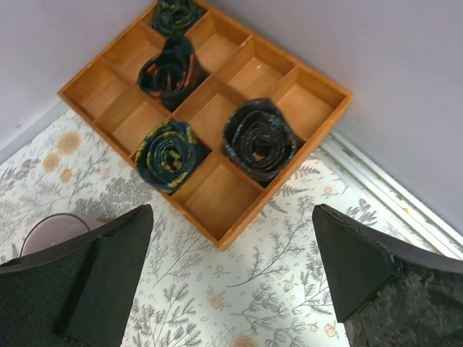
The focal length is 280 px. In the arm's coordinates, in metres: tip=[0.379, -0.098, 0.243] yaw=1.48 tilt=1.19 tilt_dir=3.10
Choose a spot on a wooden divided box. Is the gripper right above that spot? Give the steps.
Wooden divided box: at (219, 199)
Spot straight below the gripper: (259, 246)
Error right in the image ≈ -0.052 m
Error up in the image ≈ 0.065 m
Image right, in the arm's axes = (cos(yaw), sin(yaw)) = (cos(1.48), sin(1.48)) = (0.091, 0.996)
Image up, in the arm's axes = (-sin(yaw), cos(yaw)) = (-0.996, 0.091)
Move = error right * image right + error up * image up = -0.052 * (0.091, 0.996) + 0.065 * (-0.996, 0.091) = (-0.069, -0.046) m
Goal = tip + move = (0.379, -0.098) + (-0.069, -0.046) = (0.310, -0.144) m
Length of the move = sqrt((-0.069)^2 + (-0.046)^2) = 0.083 m
Lined up (within 0.02 m)? 0.083 >= 0.02, so no
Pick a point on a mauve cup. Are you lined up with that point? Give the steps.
Mauve cup: at (58, 228)
Spot straight below the gripper: (259, 246)
Error right in the image ≈ -0.220 m
Error up in the image ≈ 0.016 m
Image right, in the arm's axes = (cos(yaw), sin(yaw)) = (cos(1.48), sin(1.48)) = (0.091, 0.996)
Image up, in the arm's axes = (-sin(yaw), cos(yaw)) = (-0.996, 0.091)
Move = error right * image right + error up * image up = -0.220 * (0.091, 0.996) + 0.016 * (-0.996, 0.091) = (-0.036, -0.218) m
Goal = tip + move = (0.379, -0.098) + (-0.036, -0.218) = (0.343, -0.316) m
Length of the move = sqrt((-0.036)^2 + (-0.218)^2) = 0.221 m
Lined up (within 0.02 m)? 0.221 >= 0.02, so no
